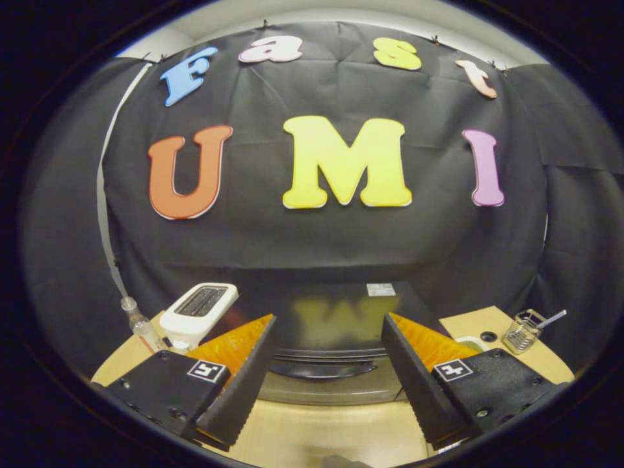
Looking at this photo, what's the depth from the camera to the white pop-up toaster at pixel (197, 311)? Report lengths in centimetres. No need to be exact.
~33 cm
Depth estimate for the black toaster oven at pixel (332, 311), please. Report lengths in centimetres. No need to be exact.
~30 cm
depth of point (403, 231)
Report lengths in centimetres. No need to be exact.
~53 cm
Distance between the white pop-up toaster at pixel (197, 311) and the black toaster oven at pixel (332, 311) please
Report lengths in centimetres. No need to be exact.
~26 cm
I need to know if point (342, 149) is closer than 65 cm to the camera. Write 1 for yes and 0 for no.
1
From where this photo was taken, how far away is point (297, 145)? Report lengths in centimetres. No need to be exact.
~52 cm
